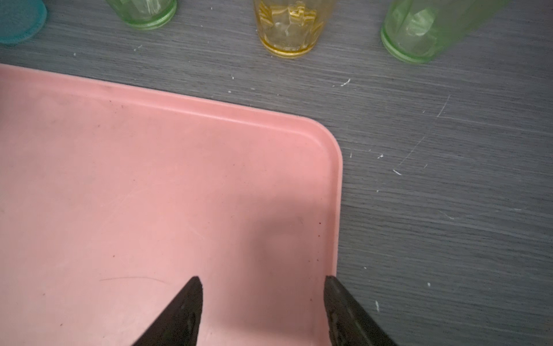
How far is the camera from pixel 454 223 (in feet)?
0.492

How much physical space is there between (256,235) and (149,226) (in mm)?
80

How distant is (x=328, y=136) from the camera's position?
156 millimetres

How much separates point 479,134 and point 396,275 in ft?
0.463

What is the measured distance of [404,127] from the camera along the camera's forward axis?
0.170 metres

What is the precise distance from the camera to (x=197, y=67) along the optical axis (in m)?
0.181

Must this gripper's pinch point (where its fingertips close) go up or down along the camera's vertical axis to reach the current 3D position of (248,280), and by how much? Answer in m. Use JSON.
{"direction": "down", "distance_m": 0.020}

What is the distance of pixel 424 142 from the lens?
0.167 m

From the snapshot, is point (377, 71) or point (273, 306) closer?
point (273, 306)

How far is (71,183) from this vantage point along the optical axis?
0.151 meters

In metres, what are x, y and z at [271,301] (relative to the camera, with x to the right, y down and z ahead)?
(0.004, 0.083, 0.133)

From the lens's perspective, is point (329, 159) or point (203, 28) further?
point (203, 28)

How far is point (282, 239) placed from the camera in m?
0.143

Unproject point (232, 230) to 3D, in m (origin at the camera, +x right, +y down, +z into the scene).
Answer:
(-0.025, 0.040, 0.145)

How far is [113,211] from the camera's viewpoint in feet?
0.482

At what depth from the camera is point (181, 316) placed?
0.071 meters

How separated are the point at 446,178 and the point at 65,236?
0.300 m

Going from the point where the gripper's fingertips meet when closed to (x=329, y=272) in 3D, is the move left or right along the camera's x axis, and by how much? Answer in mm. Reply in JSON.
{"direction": "right", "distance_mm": 45}

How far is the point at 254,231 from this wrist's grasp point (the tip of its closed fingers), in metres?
0.052

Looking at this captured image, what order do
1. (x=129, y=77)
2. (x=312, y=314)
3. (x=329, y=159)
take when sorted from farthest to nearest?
(x=129, y=77) → (x=329, y=159) → (x=312, y=314)

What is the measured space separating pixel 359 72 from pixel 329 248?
0.504 ft

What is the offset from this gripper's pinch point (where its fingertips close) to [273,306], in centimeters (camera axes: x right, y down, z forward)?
(0.6, 3.5, 3.8)

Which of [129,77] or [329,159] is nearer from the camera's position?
[329,159]

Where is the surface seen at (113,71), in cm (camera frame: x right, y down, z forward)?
(-14.1, -8.9, 17.9)

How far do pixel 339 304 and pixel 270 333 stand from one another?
0.081m

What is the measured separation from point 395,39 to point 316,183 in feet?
0.492

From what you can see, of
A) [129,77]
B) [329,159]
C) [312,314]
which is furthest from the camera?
[129,77]
